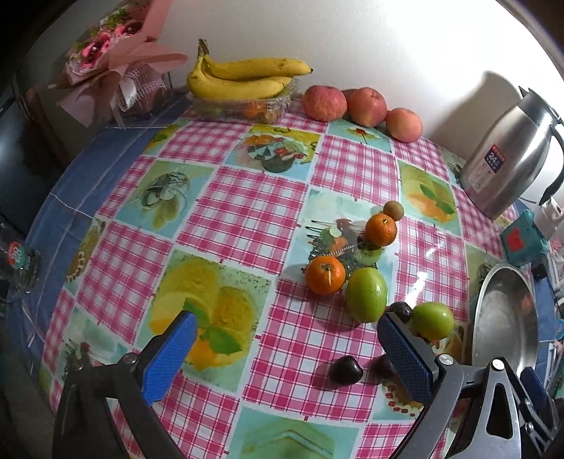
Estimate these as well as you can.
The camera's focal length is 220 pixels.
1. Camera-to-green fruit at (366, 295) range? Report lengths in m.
In this image, the depth of the green fruit at (366, 295) is roughly 0.172 m.
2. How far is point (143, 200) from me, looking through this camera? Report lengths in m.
As far as I can tell, point (143, 200) is 0.244 m from the camera.
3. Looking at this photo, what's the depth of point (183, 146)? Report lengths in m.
The depth of point (183, 146) is 0.289 m.
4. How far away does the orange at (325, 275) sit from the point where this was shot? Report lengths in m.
The depth of the orange at (325, 275) is 0.181 m.
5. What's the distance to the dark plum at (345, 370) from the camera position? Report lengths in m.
The camera sees the dark plum at (345, 370) at a depth of 0.156 m.
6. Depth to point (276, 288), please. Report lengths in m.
The camera sees point (276, 288) at a depth of 0.206 m.
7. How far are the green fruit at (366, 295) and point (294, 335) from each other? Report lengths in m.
The Euclidean distance from the green fruit at (366, 295) to point (294, 335) measures 0.074 m.
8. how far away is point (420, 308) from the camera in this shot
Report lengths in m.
Point (420, 308) sits 0.179 m from the camera.
